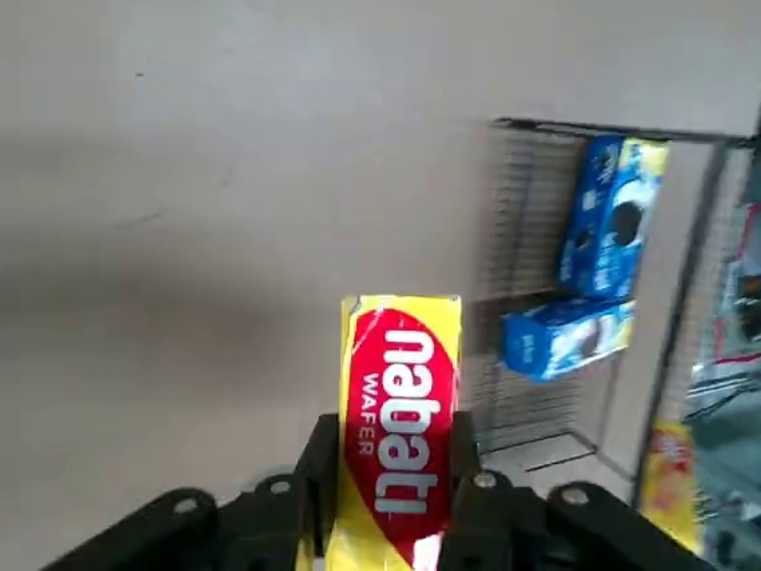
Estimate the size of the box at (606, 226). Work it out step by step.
Actual span ≈ 17.3 cm
Edges: (587, 297), (631, 138)
Span in the image = √((631 − 587)² + (297 − 138)²) = 165 px
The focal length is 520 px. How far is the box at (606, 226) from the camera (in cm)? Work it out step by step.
Distance = focal length × actual span / span in the image = 520 × 17.3 / 165 = 54.5 cm
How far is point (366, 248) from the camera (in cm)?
50.6
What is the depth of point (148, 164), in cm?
40.4
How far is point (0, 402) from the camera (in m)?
0.40
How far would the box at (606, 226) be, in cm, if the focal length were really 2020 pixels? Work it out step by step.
Distance = focal length × actual span / span in the image = 2020 × 17.3 / 165 = 211.8 cm
